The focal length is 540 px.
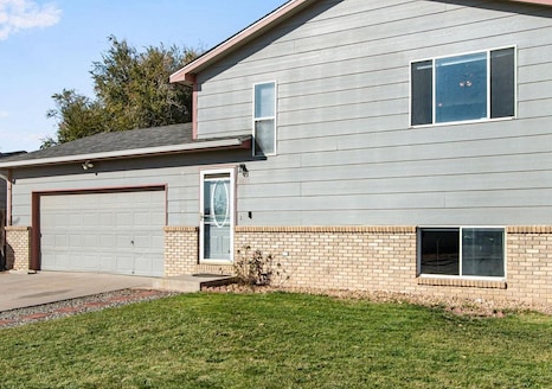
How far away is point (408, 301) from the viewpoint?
9071mm

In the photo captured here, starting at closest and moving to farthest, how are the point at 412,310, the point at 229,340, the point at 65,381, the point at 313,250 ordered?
1. the point at 65,381
2. the point at 229,340
3. the point at 412,310
4. the point at 313,250

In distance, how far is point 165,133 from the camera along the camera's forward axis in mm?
15024

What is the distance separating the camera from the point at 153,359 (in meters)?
5.65

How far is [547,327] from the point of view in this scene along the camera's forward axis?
688cm

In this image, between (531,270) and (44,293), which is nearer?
(531,270)

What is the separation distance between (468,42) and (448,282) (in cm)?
424

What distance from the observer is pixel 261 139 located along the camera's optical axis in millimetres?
11769

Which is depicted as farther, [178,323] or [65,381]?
[178,323]

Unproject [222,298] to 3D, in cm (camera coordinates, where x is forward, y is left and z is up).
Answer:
(941, 93, -180)

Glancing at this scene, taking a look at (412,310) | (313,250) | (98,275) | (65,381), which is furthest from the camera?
(98,275)

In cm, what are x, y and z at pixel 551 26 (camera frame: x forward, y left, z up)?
(878, -447, 272)

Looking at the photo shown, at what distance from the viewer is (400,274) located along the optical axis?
9.93 m

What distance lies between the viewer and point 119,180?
1393 centimetres

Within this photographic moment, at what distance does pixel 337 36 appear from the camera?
11023 millimetres

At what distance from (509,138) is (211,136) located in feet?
21.3

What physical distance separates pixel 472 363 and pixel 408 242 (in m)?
4.74

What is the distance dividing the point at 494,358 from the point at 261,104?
7860 mm

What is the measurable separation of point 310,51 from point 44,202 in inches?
356

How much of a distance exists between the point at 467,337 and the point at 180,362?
3.36m

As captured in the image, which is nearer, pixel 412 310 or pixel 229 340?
pixel 229 340

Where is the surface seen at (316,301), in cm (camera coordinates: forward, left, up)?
(912, -69, -181)

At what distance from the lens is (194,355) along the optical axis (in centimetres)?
578
